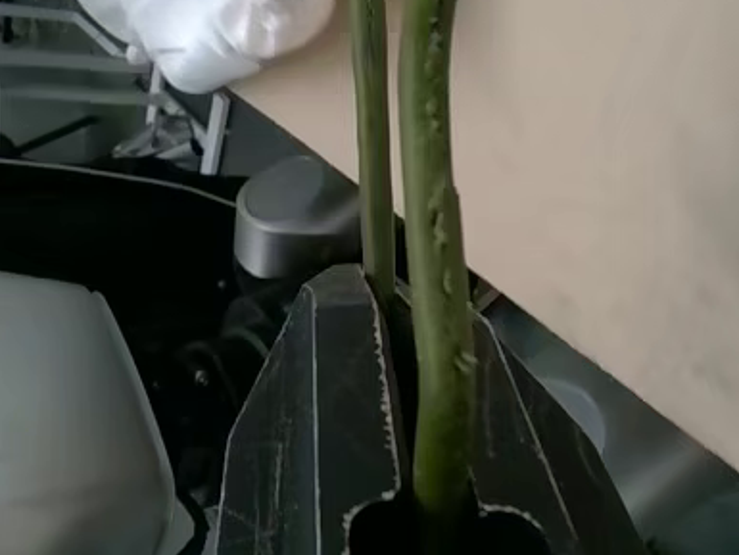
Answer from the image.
Report the point-to-point distance between point (605, 144) and point (655, 160). Report lengths in centimetres. Reply in plain English. Estimated: 1.1 centimetres.
Which one is closer up, point (436, 22) or point (655, 160)? Reply in plain English. Going with point (436, 22).
depth from camera for point (505, 365)
Report lengths in centimetres. Reply in plain English. 7.2 centimetres, roughly.
Which is the more faraway one, point (434, 525) or point (605, 144)? Reply in plain English. Point (605, 144) is deeper.
Measure how far point (434, 525) and point (724, 252) are from each other. Report lengths in centimetres. Reply in plain English. Best guess: 9.8 centimetres.
